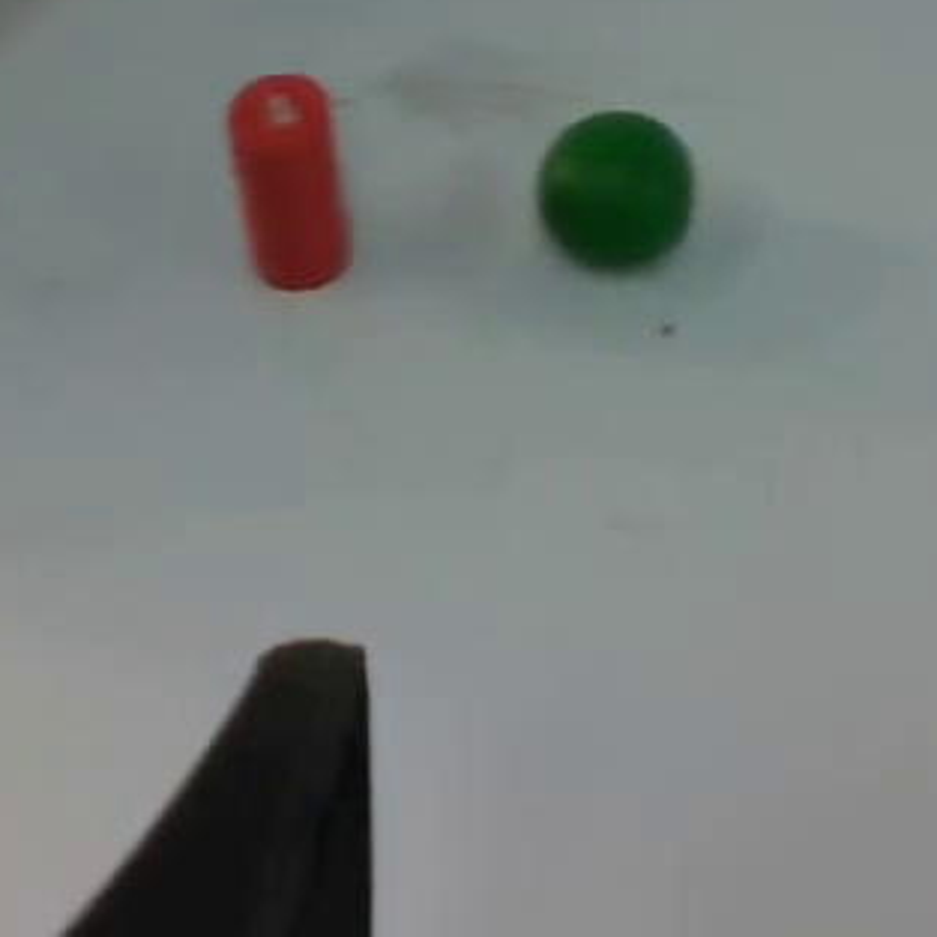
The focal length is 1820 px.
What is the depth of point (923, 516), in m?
0.461
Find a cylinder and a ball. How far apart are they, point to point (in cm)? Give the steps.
Cylinder: at (288, 187), depth ~ 48.7 cm
Ball: at (615, 193), depth ~ 49.7 cm
Difference across the image ~ 8.8 cm
Depth difference = 49.7 - 48.7 = 1.0 cm
Distance = sqrt(difference across the image**2 + depth difference**2) = sqrt(8.8**2 + 1.0**2) = 8.9 cm
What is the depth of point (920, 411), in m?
0.483
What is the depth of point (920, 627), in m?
0.440
